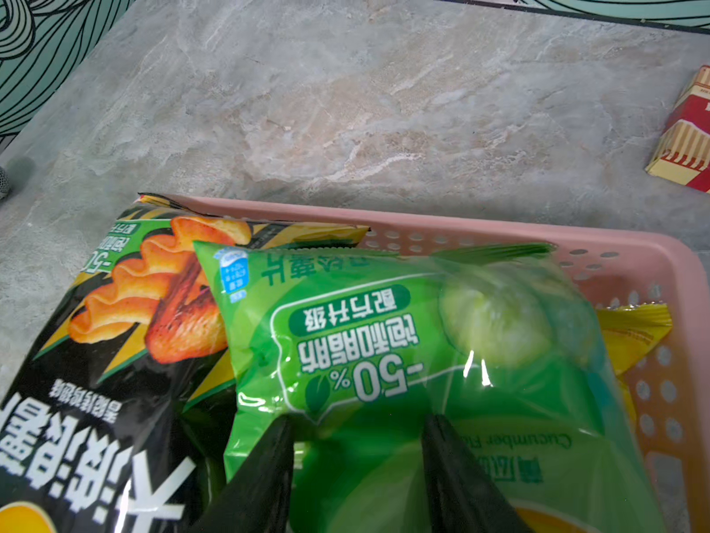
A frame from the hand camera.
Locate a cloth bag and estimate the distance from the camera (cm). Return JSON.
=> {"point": null, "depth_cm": null}
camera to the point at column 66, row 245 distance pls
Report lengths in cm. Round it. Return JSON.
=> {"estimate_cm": 32}
